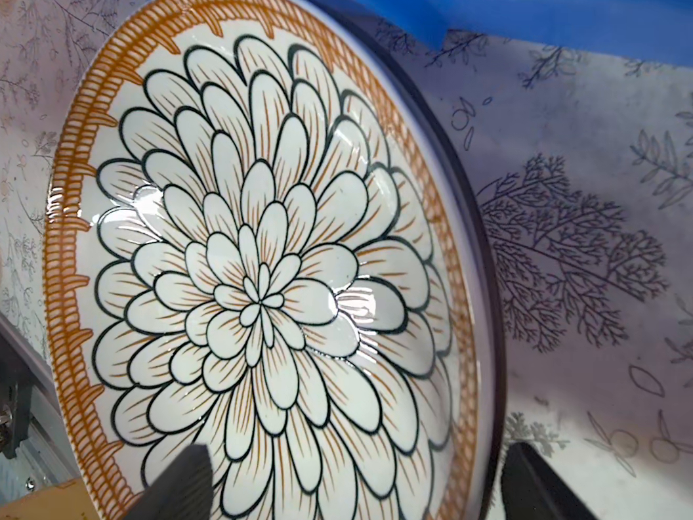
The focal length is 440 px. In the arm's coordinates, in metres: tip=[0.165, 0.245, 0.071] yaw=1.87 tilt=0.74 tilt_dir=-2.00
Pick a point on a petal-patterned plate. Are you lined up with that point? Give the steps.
Petal-patterned plate: at (270, 318)
Going straight down, the gripper lands at: (420, 414)
Offset right in the picture: about -0.067 m
Offset up in the picture: about 0.016 m
Picture right, in the arm's axes = (cos(yaw), sin(yaw)) = (cos(1.87), sin(1.87)) = (-0.295, 0.956)
Picture up, in the arm's axes = (-sin(yaw), cos(yaw)) = (-0.956, -0.295)
Move = offset right * picture right + offset up * picture up = -0.067 * (-0.295, 0.956) + 0.016 * (-0.956, -0.295) = (0.004, -0.069) m
Target = tip + move = (0.165, 0.245) + (0.004, -0.069) = (0.169, 0.176) m
Length of the move = sqrt(0.004^2 + (-0.069)^2) = 0.069 m
Lined up (within 0.02 m)? 0.069 >= 0.02, so no
